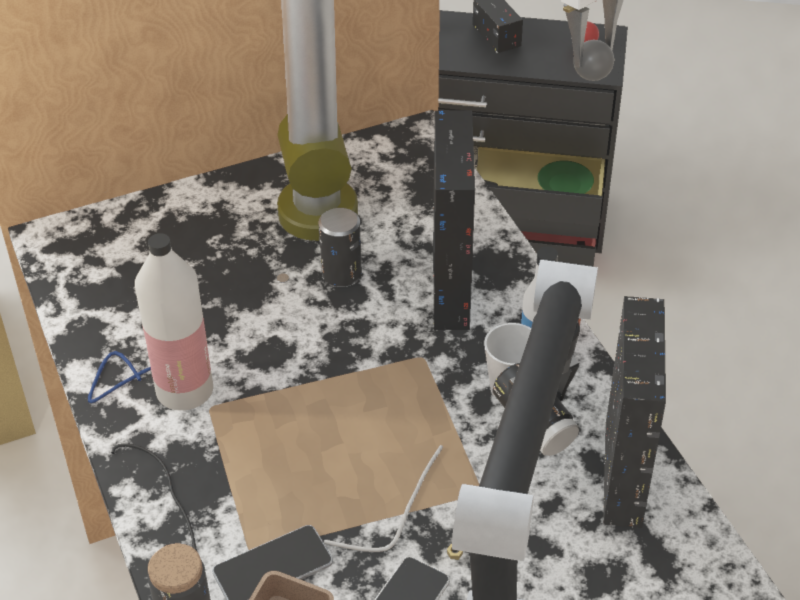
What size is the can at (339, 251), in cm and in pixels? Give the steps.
Real span ≈ 13.1 cm
Endpoints: (338, 208), (341, 286)
Span in pixels = √((341 − 338)² + (286 − 208)²) = 78 px
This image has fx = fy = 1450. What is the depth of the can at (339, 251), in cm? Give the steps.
Distance = focal length × real span / span in pixels = 1450 × 13.1 / 78 = 243.5 cm
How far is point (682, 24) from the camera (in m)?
4.477
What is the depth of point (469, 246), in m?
2.172
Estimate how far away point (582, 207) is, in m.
3.475
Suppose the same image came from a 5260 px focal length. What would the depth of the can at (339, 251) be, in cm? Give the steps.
Distance = focal length × real span / span in pixels = 5260 × 13.1 / 78 = 883.4 cm
